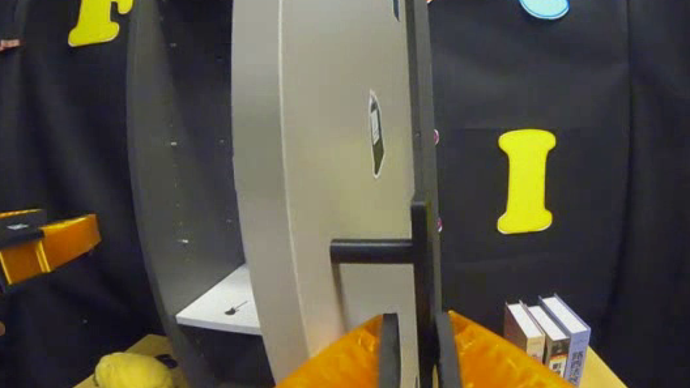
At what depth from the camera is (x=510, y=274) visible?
43.61 inches

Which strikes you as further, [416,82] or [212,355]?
[212,355]

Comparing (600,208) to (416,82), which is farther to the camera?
(600,208)

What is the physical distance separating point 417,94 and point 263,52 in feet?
1.133

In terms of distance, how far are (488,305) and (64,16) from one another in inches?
56.10

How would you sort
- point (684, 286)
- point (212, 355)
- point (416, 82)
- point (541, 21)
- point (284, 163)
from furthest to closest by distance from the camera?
point (541, 21) → point (684, 286) → point (212, 355) → point (416, 82) → point (284, 163)

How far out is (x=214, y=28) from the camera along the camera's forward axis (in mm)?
649

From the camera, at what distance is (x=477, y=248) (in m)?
1.091

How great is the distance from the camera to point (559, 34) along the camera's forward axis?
3.270 feet

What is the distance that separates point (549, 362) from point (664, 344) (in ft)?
2.029

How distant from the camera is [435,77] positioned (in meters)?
1.006

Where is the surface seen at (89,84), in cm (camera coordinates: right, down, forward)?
(-60.6, -25.3, 81.7)

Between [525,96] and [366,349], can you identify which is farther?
[525,96]

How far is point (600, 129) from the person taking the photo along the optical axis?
1.046 meters

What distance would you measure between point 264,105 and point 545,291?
1.237 m

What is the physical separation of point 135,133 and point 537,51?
102.0 centimetres

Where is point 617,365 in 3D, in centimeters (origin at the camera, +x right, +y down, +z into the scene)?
(83.6, 68.6, 105.5)

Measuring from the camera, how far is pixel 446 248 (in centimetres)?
109.0

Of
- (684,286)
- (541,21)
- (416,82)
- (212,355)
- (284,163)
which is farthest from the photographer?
(541,21)

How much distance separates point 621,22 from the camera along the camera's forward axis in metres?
0.983

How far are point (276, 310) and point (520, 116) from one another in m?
1.072

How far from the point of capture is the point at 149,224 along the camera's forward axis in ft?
1.874

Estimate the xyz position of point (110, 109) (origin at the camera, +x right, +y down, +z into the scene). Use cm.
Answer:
(-54.3, -19.1, 83.5)
